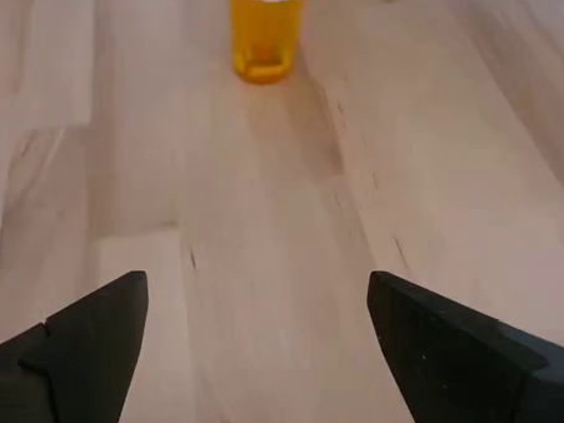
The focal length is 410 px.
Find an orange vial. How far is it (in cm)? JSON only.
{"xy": [265, 8], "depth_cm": 20.4}
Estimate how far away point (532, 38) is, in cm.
26.9
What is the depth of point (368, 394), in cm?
16.8
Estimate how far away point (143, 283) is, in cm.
10.1
